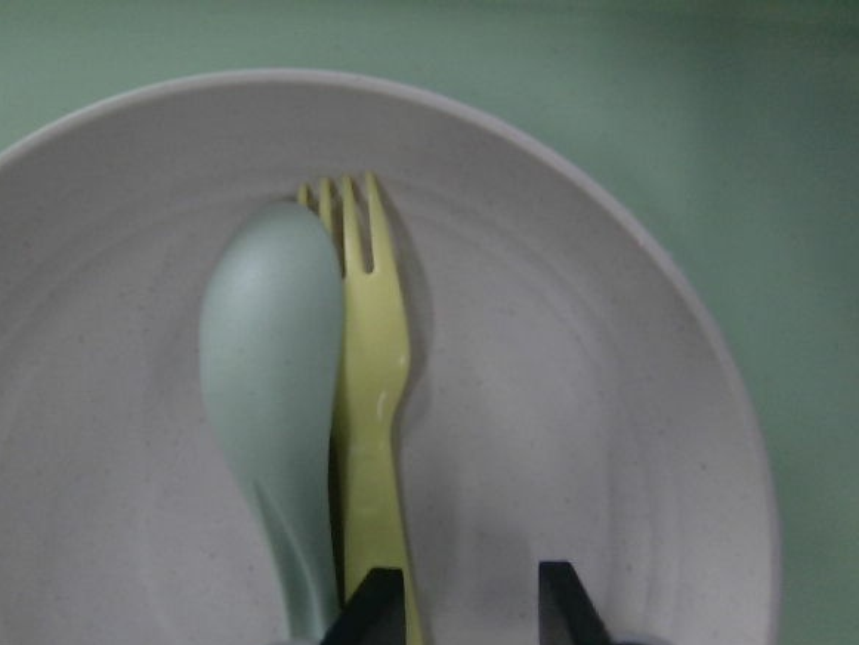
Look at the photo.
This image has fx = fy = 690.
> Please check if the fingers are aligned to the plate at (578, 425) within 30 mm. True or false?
False
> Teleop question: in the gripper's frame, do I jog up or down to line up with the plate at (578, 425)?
You'd move up.
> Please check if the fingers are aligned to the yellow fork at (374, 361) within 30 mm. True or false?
False
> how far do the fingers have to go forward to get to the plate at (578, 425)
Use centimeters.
About 0.7 cm along the axis.
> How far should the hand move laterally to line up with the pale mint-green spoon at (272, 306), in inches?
Estimate: 1.7 in to the left.
